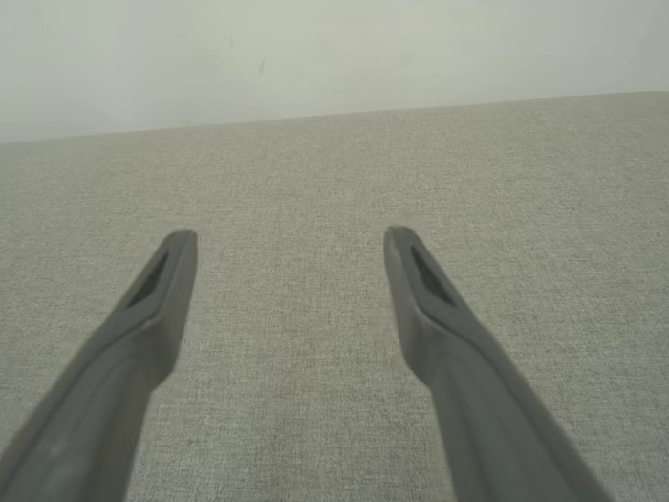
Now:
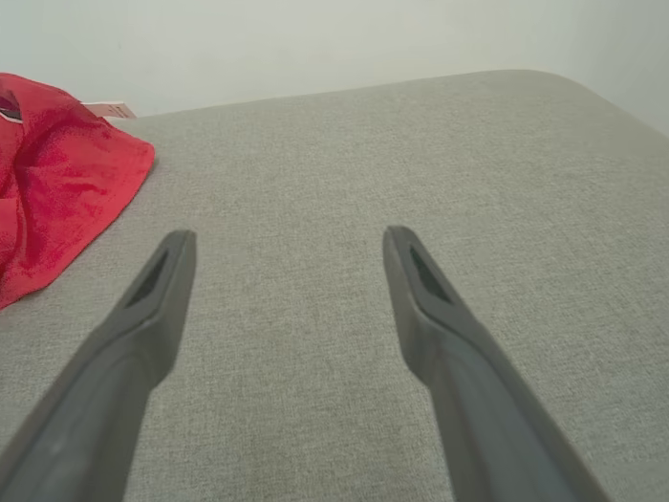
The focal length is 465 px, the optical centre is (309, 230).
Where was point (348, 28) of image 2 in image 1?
[480, 32]
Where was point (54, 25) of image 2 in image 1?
[170, 20]
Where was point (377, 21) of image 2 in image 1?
[514, 26]
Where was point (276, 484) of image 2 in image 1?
out of view
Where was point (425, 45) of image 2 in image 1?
[567, 55]
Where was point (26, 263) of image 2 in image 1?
hidden
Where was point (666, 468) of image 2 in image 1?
out of view
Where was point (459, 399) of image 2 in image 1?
on the gripper
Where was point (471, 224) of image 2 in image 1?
out of view
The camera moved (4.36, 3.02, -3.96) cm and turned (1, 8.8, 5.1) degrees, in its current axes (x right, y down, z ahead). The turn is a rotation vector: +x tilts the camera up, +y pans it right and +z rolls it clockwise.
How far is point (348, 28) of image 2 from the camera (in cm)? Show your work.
Same point in image 1: (480, 32)
Lens distortion: small
With the camera's turn undone = (480, 32) rotated by (-1, -8.8, -5.1) degrees = (385, 39)
Shift in x = 385 - 348 = 37 px
Pixels from centre = 385 - 309 = 76 px
Depth = (focal length * move right - pixels from centre * move ahead) / shift = (465 * 4.36 - 76 * (-3.96)) / 37 = (2027.4 - (-300.96)) / 37 = 2328.36 / 37 = 62.9 cm
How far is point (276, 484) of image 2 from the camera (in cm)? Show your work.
Same point in image 1: out of view, so can't triangulate
Depth by eye: about 18.8 cm
